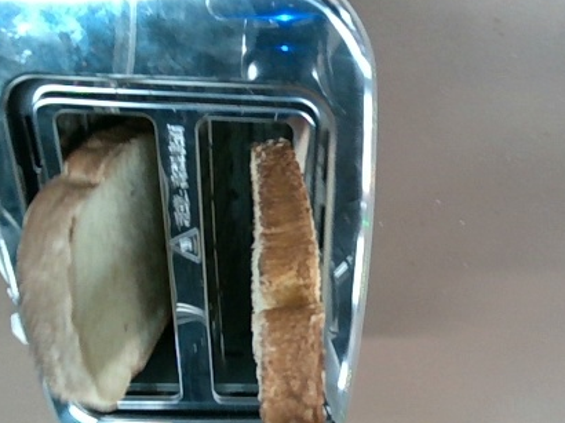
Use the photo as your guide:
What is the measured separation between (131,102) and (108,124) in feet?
0.124

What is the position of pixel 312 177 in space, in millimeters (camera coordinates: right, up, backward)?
(12, 13, -208)

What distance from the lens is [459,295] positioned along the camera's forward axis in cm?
44.0

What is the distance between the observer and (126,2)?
0.607 feet

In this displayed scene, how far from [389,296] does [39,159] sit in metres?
0.307

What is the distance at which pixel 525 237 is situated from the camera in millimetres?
415

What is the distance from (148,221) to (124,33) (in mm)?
86

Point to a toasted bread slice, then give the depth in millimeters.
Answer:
[290,328], 127 millimeters

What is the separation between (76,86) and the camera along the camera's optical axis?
0.650ft

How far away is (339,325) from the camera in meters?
0.239

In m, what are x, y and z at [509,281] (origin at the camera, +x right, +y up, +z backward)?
(0.191, -0.059, -0.432)

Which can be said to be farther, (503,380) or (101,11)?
(503,380)

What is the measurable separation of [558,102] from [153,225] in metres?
0.296

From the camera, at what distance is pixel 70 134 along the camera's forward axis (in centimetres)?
21.5

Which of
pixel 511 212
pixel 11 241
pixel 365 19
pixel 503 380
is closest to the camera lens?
pixel 11 241

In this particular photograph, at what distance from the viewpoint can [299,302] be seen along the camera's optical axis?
5.24 inches

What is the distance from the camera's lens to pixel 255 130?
0.727 ft
